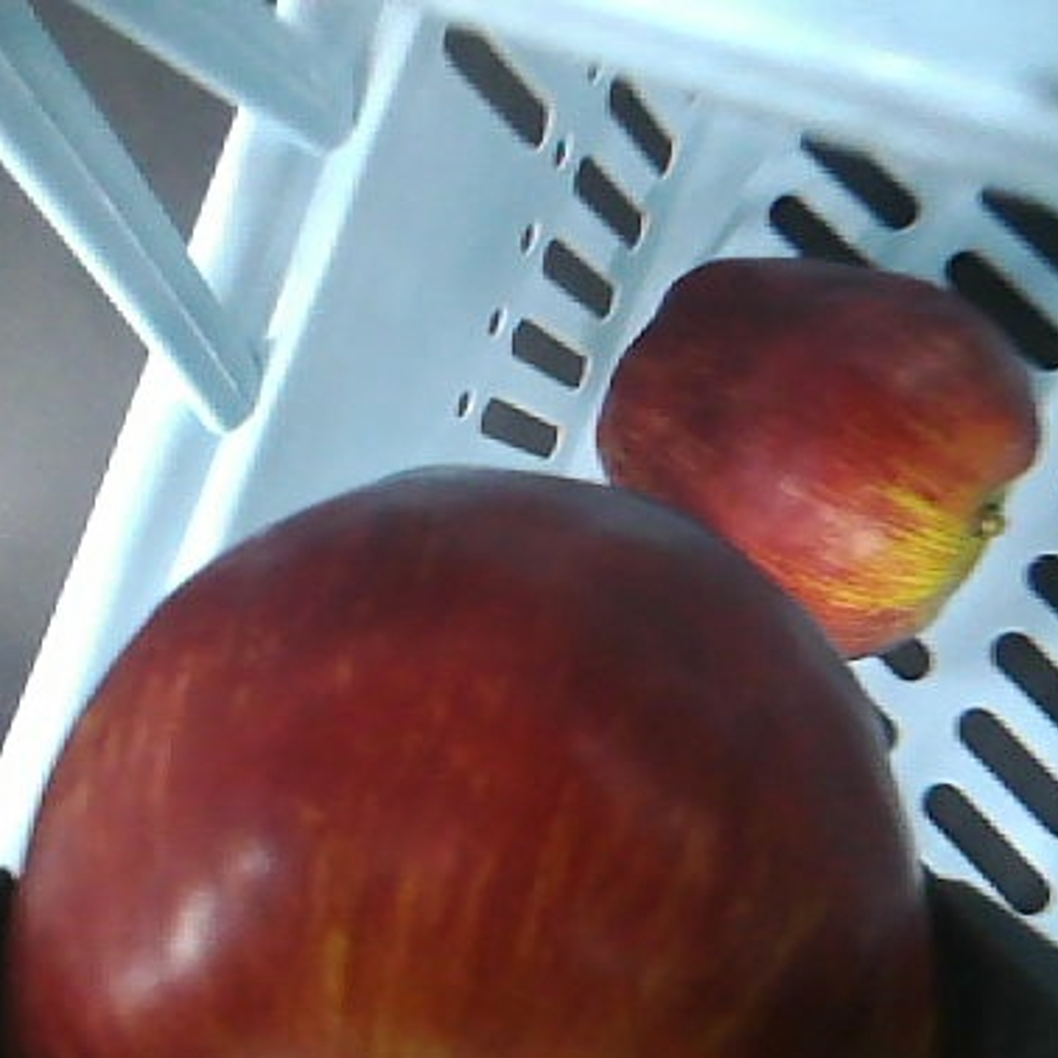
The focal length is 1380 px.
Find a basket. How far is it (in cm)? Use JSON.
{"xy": [463, 194], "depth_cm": 22.6}
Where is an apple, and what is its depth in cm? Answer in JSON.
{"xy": [471, 978], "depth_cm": 8.5}
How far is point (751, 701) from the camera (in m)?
0.10
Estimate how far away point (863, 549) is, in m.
0.25
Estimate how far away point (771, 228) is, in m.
0.31
